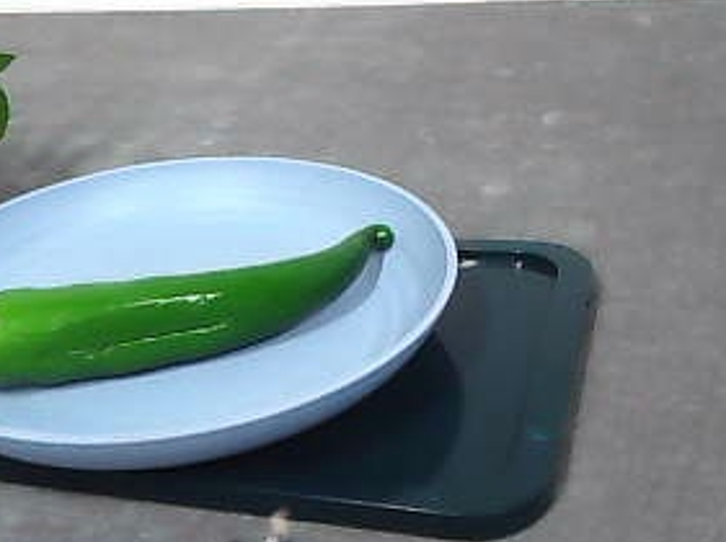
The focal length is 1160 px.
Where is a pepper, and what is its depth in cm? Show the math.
Pixel: (148, 316)
Endpoints: (145, 278), (161, 367)
Span in pixels = sqrt((161 - 145)**2 + (367 - 278)**2) = 90 px
Actual span ~ 3.0 cm
Distance from the camera = focal length * actual span / span in pixels = 1160 * 3.0 / 90 = 38.7 cm
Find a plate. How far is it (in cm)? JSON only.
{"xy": [187, 197], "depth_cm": 46.8}
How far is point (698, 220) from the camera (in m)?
0.451
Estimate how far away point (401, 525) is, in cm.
32.0
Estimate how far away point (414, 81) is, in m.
0.615
